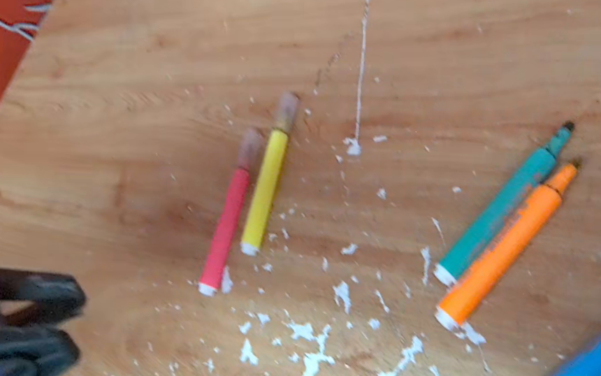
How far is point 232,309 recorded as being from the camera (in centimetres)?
36.3

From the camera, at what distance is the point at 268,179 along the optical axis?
0.382 meters

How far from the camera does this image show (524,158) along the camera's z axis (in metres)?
0.320

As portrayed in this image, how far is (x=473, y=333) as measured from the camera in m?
0.294

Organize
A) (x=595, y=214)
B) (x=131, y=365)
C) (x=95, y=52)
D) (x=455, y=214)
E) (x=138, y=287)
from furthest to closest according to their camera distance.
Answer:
(x=95, y=52), (x=138, y=287), (x=131, y=365), (x=455, y=214), (x=595, y=214)

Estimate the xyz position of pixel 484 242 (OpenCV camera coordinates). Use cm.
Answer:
(10.9, 2.9, 30.0)

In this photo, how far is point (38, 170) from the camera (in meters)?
0.537

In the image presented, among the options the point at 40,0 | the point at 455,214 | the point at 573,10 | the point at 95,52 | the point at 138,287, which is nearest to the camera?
the point at 455,214

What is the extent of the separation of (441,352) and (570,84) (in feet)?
0.607

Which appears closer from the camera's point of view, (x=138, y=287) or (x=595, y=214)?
(x=595, y=214)

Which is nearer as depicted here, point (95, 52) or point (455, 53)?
point (455, 53)

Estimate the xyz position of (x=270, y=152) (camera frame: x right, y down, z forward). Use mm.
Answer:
(-27, -29, 390)

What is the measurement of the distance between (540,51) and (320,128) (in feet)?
0.549

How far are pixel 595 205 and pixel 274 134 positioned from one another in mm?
225

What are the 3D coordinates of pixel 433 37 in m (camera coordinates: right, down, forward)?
(0.105, -0.116, 0.383)

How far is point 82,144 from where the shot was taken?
1.710 ft

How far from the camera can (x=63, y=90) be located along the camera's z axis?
0.583 meters

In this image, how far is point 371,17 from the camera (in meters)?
0.418

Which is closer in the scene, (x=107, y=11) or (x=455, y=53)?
(x=455, y=53)

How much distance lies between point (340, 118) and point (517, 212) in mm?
150

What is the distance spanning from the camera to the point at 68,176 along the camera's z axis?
508 millimetres

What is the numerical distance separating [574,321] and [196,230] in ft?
0.896

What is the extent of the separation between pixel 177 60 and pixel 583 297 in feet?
1.368
